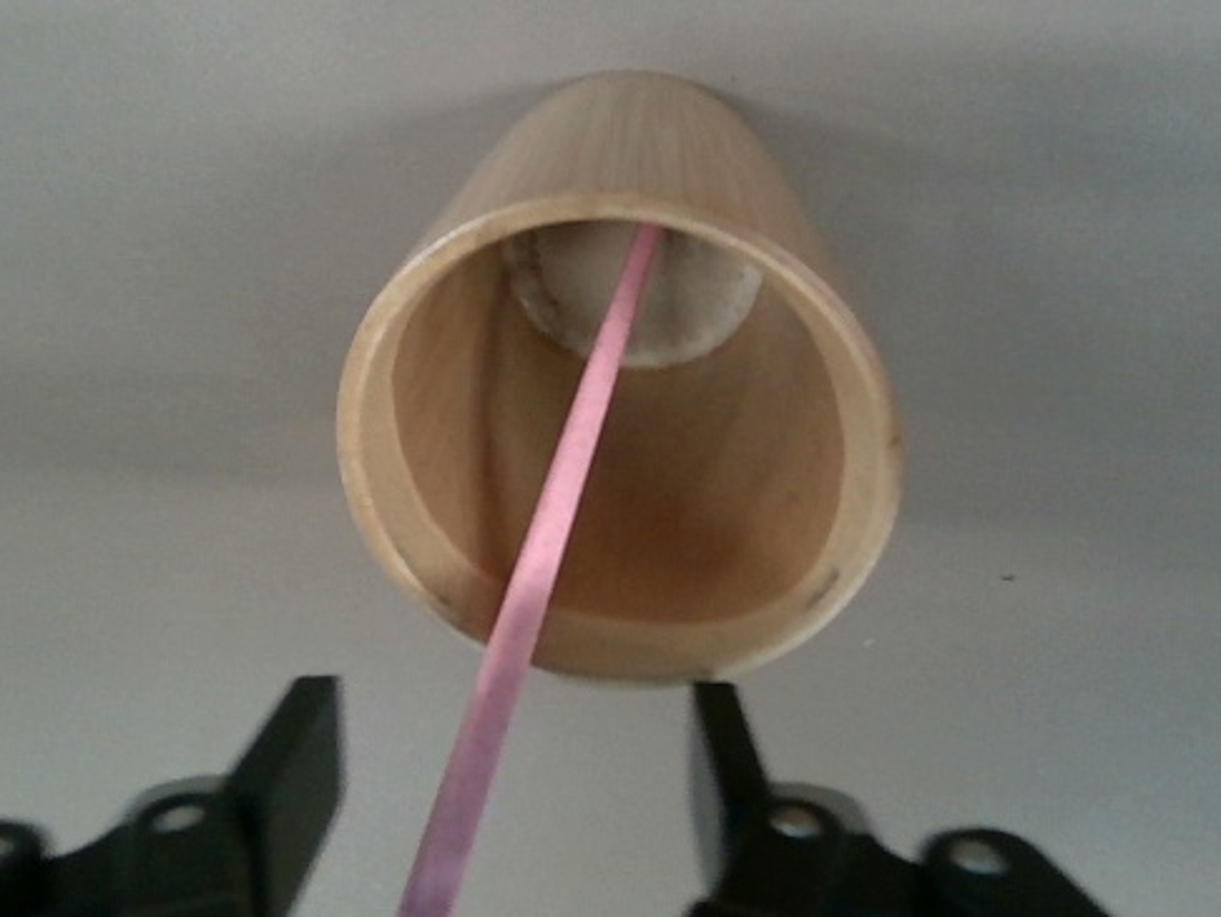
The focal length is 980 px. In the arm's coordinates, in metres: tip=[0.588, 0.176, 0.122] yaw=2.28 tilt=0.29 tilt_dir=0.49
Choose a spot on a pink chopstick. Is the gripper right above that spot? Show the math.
Pink chopstick: at (526, 624)
Spot straight below the gripper: (569, 411)
Offset right in the image ≈ 0.002 m
Offset up in the image ≈ 0.024 m (measured in the arm's xy plane; from this camera angle, the point appears below the landing spot)
Image right, in the arm's axes = (cos(yaw), sin(yaw)) = (cos(2.28), sin(2.28)) = (-0.651, 0.759)
Image up, in the arm's axes = (-sin(yaw), cos(yaw)) = (-0.759, -0.651)
Move = offset right * image right + offset up * image up = 0.002 * (-0.651, 0.759) + 0.024 * (-0.759, -0.651) = (-0.020, -0.014) m
Target = tip + move = (0.588, 0.176) + (-0.020, -0.014) = (0.568, 0.162) m
Length of the move = sqrt((-0.020)^2 + (-0.014)^2) = 0.024 m
Lined up (within 0.02 m)? 0.024 >= 0.02, so no
